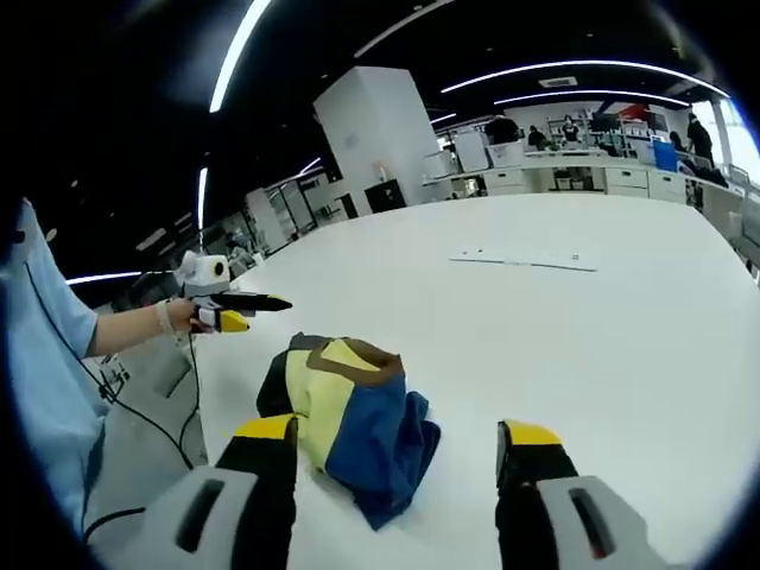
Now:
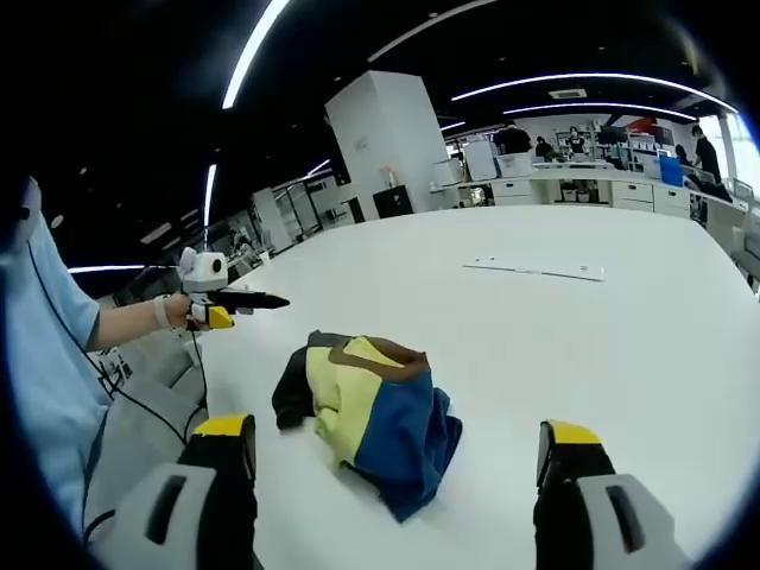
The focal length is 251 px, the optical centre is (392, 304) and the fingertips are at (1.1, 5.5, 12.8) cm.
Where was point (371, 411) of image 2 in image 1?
[342, 417]
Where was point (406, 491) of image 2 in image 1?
[378, 498]
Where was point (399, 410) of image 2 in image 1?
[371, 415]
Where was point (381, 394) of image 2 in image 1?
[354, 400]
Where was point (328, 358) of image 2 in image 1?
[306, 362]
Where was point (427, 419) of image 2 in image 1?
[397, 425]
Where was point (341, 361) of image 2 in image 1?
[316, 366]
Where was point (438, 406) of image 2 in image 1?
[414, 411]
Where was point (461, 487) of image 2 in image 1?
[438, 493]
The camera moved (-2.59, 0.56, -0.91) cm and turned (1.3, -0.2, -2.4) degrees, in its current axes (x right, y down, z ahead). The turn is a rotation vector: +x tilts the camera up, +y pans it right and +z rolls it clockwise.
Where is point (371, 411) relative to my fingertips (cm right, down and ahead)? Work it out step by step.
Same point in image 1: (342, 417)
Lens distortion: too large to triangulate
Depth by eye ~ 19.3 cm
Right of the camera ~ -1.8 cm
Down from the camera ~ 8.8 cm
Offset = (right, down, depth) - fingertips = (-1.8, 8.8, 19.3) - (1.1, 5.5, 12.8) = (-2.9, 3.3, 6.5) cm
Between the fingers? no
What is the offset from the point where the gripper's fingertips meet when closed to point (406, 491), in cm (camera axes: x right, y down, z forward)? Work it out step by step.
Same point in image 1: (378, 498)
Lens distortion: too large to triangulate
Depth by eye ~ 14.8 cm
Right of the camera ~ 1.1 cm
Down from the camera ~ 13.9 cm
Offset = (right, down, depth) - fingertips = (1.1, 13.9, 14.8) - (1.1, 5.5, 12.8) = (0.0, 8.4, 2.0) cm
Between the fingers? no
